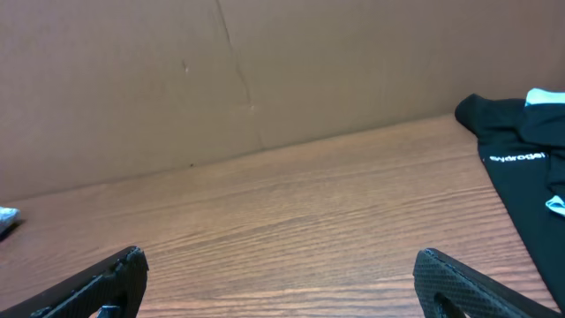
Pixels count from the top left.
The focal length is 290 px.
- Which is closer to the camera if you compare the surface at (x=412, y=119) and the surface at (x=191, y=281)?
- the surface at (x=191, y=281)
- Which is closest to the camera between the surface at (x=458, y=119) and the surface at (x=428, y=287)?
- the surface at (x=428, y=287)
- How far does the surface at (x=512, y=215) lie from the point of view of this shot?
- 0.313 meters
